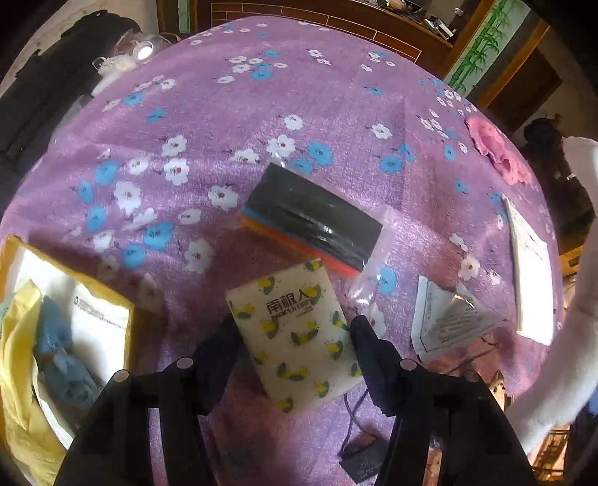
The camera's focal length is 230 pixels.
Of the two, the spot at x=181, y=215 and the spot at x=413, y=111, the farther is the spot at x=413, y=111.
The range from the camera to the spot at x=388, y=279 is 148 millimetres.
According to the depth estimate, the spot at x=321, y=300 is 109 millimetres from the camera.
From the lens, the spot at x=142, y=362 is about 95 millimetres away.
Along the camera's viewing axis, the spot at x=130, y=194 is 125 millimetres out.
